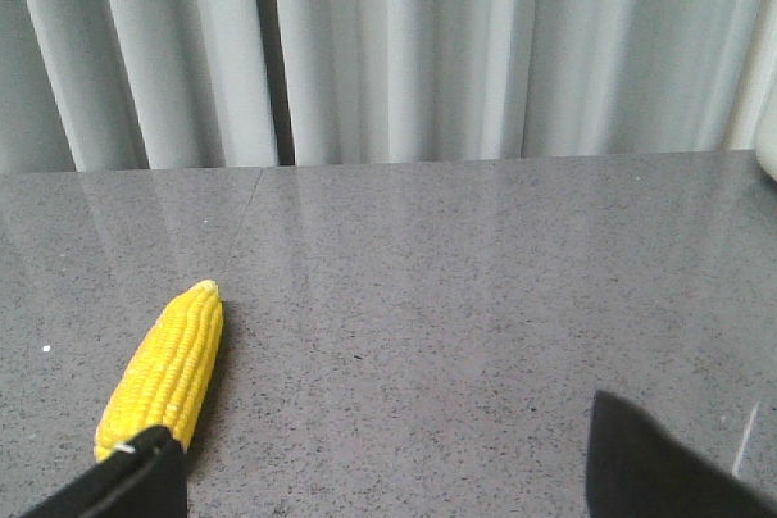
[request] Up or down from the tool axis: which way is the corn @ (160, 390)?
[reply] down
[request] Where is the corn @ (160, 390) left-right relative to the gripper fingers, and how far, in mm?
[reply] 128 left
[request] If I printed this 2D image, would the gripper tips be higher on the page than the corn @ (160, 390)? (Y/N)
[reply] N.
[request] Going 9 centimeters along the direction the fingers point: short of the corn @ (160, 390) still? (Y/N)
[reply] Y.
